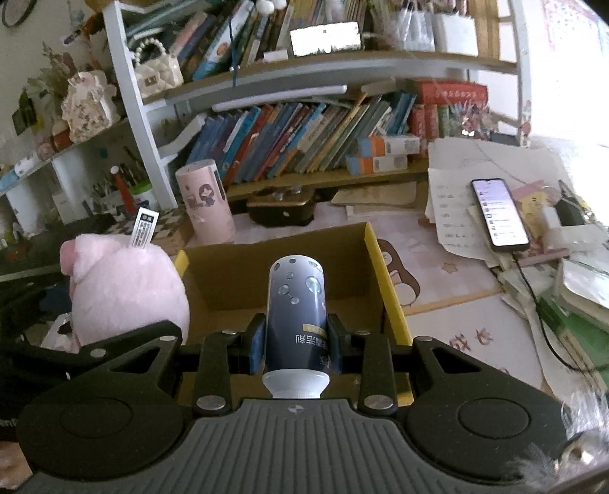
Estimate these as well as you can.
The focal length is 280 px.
The distance between the lens and the table mat near x=468, y=338 is 29.1 cm.
The straight-line distance between the dark blue bottle near x=296, y=315 and the table mat near x=468, y=338 is 28.1 cm.
Out of the dark blue bottle near x=296, y=315 and the point at x=329, y=119, closest to the camera is the dark blue bottle near x=296, y=315.
Looking at the point at x=230, y=339 and the point at x=412, y=479, the one further back is the point at x=230, y=339.
The point at x=262, y=18 appears at a camera distance of 48.2 cm.
Between the point at x=372, y=22 and the point at x=65, y=194, the one closer to the camera is the point at x=372, y=22.
From where the picture was taken, the point at x=70, y=157 is about 70.6 cm away.
The actual distance between the point at x=230, y=339 and the point at x=412, y=479 is close to 7.4 cm.
